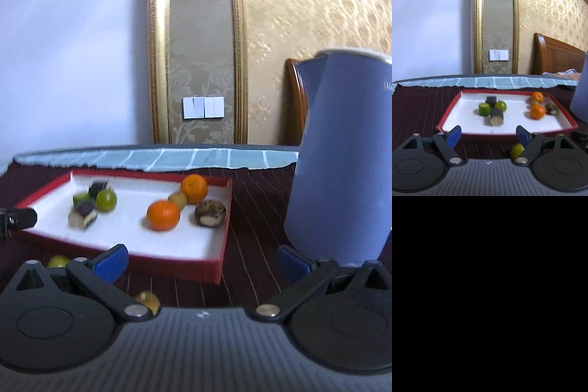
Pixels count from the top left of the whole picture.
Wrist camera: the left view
What's the z-distance of the small yellow-brown fruit at (149, 299) from the camera? Give it in m.
0.169

I'd like the distance from the camera to the green fruit at (106, 199). Give it in m.
0.318

farther from camera: the tall blue kettle at (351, 163) or the spot at (98, 127)?
spot at (98, 127)

Give me the range from the camera to the white floor at (162, 241). Give it in m.
0.267

what is the distance from camera to the spot at (126, 179) minus the distance to the spot at (190, 295)
Give it in m.
0.192

For my depth test, please say which of the spot at (373, 222) and the spot at (150, 94) is the farther object.
spot at (150, 94)

